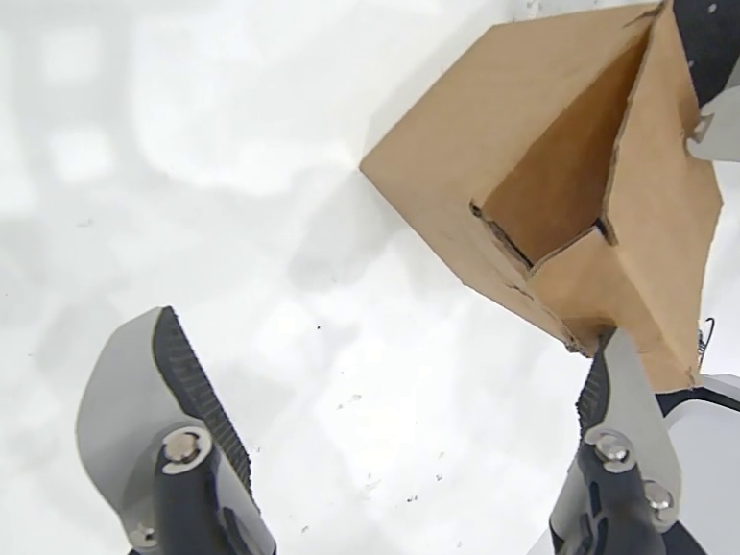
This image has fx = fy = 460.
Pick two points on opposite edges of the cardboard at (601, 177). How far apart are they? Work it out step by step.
True size ≈ 11.9 cm
Endpoints: (471, 47), (703, 279)
Size in pixels = √((703 - 471)² + (279 - 47)²) = 328 px
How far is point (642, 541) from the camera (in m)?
0.072
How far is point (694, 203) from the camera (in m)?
0.145
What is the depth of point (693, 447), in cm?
44.7
